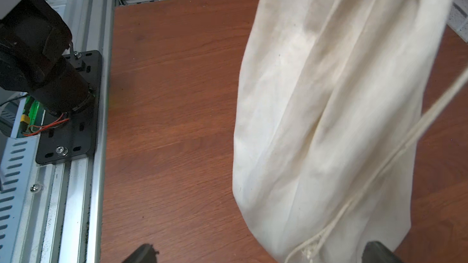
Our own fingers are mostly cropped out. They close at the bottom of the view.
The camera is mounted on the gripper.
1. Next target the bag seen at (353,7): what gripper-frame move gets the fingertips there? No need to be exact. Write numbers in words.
Right by thirty-eight millimetres; up by ninety-one millimetres; forward by forty-three millimetres.
